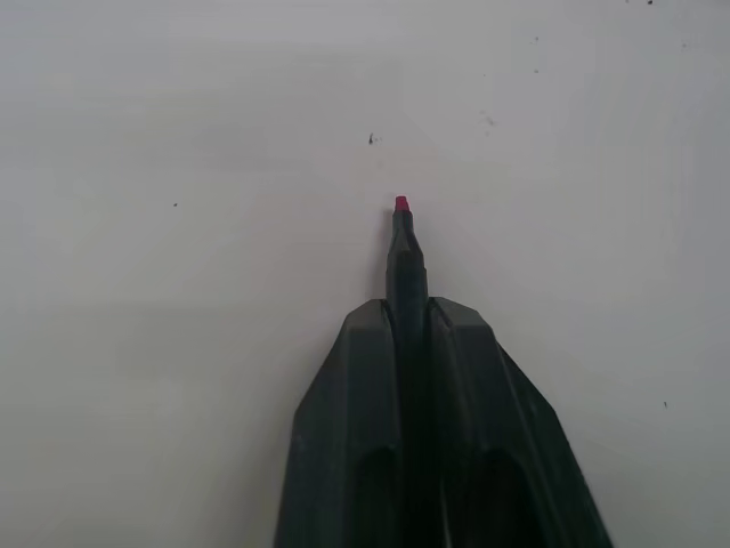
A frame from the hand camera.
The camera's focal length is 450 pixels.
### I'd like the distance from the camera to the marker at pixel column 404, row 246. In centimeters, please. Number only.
9.5

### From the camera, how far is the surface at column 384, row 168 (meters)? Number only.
0.126

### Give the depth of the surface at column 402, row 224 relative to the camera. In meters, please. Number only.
0.102

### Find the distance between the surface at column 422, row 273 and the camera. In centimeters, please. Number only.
9.2

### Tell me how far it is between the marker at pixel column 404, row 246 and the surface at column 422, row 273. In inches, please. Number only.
0.3

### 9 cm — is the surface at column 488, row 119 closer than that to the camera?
nope

